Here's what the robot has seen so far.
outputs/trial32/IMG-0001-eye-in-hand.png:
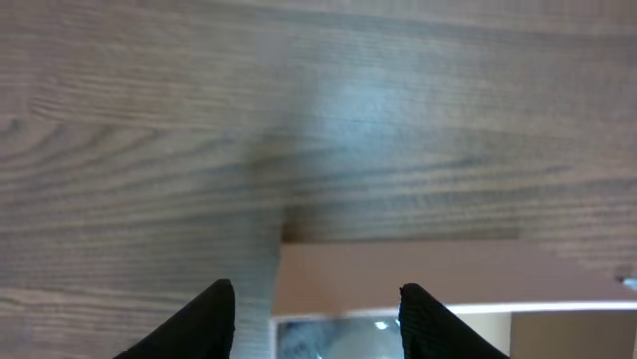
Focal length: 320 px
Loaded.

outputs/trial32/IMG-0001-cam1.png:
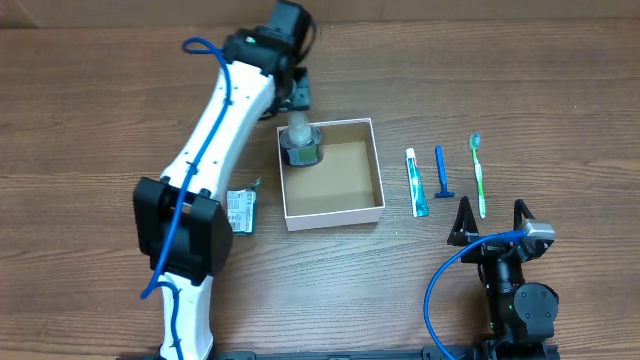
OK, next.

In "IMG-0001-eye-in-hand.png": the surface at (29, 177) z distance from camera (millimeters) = 226
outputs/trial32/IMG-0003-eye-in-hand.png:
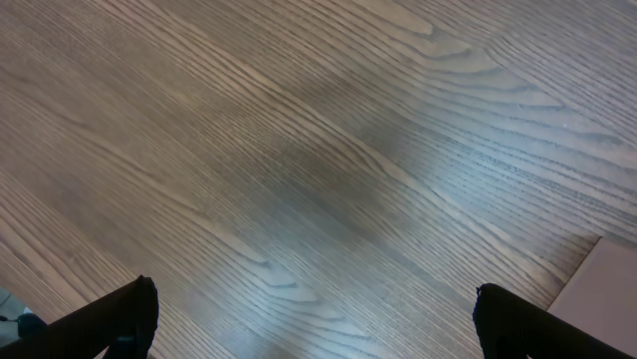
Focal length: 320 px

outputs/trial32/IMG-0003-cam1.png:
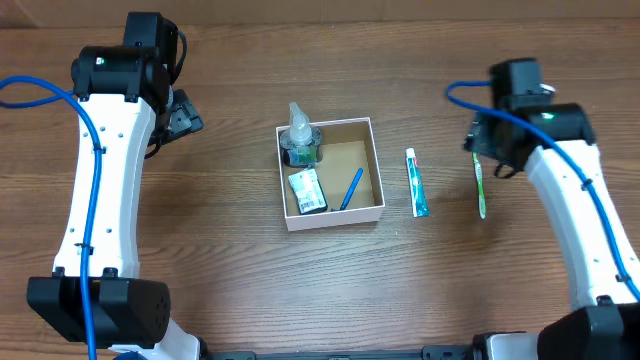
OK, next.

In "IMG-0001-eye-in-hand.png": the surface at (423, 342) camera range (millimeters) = 73
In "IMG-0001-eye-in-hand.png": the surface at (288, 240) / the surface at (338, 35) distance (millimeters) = 151
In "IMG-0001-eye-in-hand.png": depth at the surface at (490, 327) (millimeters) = 258
